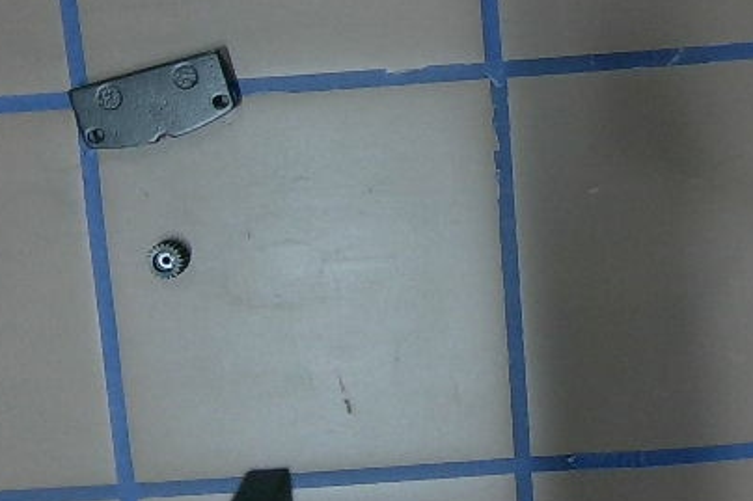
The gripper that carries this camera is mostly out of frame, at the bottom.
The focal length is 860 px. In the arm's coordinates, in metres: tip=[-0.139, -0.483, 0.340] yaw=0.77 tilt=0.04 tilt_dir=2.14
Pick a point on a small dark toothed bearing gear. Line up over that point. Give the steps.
Small dark toothed bearing gear: at (170, 254)
Where the gripper would land: (505, 229)
Offset right in the image ≈ -0.195 m
Offset up in the image ≈ -0.009 m
Image right, in the arm's axes = (cos(yaw), sin(yaw)) = (cos(0.77), sin(0.77)) = (0.718, 0.696)
Image up, in the arm's axes = (-sin(yaw), cos(yaw)) = (-0.696, 0.718)
Move = offset right · image right + offset up · image up = -0.195 · (0.718, 0.696) + (-0.009) · (-0.696, 0.718) = (-0.134, -0.142) m
New position = tip + move = (-0.139, -0.483) + (-0.134, -0.142) = (-0.273, -0.625) m
Length of the move = √((-0.134)² + (-0.142)²) = 0.195 m
Lined up before moving (within 0.02 m)? 0.195 ≥ 0.02, so no
